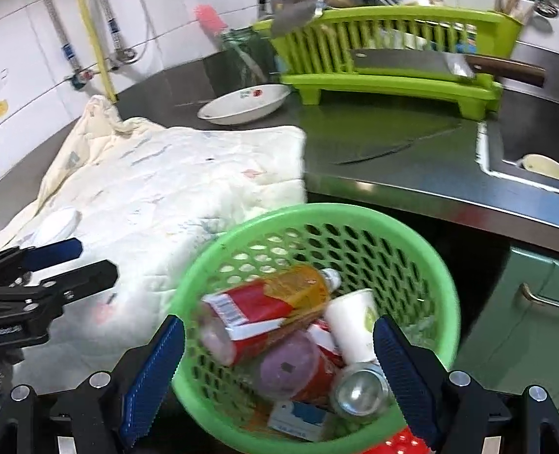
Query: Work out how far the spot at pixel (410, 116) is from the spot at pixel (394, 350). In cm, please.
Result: 42.7 centimeters
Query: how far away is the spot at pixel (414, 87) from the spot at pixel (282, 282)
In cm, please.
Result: 34.5 centimeters
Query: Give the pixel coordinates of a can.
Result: (361, 390)
